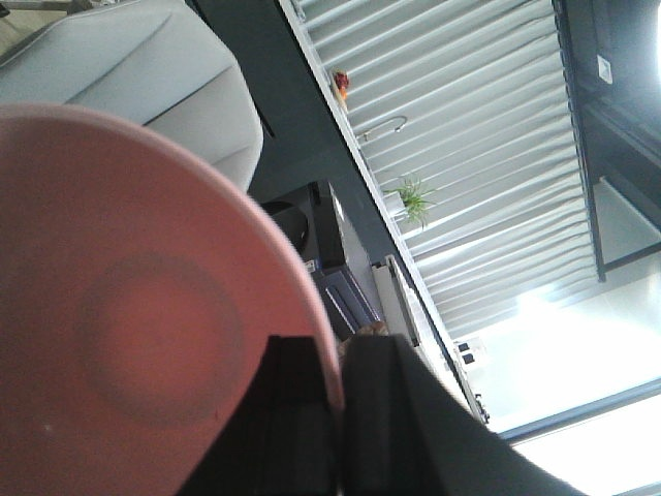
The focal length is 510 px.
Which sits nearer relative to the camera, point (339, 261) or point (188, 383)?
point (188, 383)

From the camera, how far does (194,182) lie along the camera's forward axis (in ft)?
0.427

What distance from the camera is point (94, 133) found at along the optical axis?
0.122m

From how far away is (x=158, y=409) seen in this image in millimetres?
160

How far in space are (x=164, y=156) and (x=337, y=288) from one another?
70.56 inches

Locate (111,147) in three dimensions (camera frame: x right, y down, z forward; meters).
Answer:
(-0.053, -0.022, 0.126)

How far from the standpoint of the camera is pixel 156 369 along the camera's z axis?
16.0 cm

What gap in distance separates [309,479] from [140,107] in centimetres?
107.0

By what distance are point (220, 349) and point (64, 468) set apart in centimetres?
5.5

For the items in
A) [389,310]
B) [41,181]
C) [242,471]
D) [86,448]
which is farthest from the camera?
[389,310]

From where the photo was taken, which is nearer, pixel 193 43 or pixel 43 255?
pixel 43 255

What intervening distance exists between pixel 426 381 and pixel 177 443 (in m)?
0.101

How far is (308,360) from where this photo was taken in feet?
0.325

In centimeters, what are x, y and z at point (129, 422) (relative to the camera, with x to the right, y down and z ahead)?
(-6.1, 5.8, 15.9)

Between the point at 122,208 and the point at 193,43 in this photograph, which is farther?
the point at 193,43

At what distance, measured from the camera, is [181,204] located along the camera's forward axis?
13.9cm

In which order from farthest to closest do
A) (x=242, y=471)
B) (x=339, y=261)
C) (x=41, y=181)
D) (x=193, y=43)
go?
(x=339, y=261), (x=193, y=43), (x=41, y=181), (x=242, y=471)

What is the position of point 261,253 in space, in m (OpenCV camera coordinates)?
(-0.018, 0.005, 0.136)

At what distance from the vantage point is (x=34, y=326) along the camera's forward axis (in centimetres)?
15.3

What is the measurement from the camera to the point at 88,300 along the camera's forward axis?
0.158 meters

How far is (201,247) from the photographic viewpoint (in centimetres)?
14.9

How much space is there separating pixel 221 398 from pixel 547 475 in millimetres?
111

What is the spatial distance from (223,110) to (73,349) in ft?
3.230
